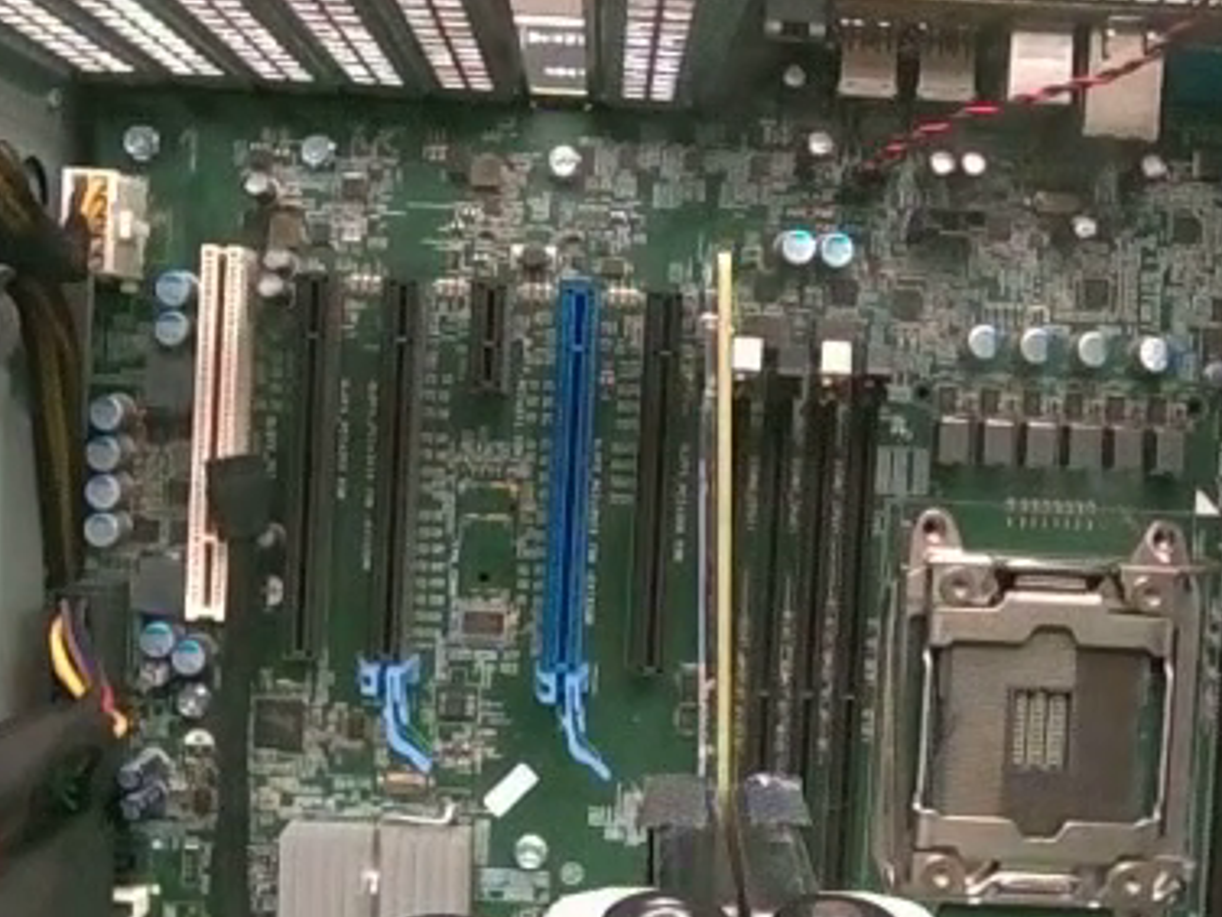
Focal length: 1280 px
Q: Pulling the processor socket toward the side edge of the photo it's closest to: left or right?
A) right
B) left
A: A
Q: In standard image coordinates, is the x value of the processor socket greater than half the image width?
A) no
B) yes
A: B
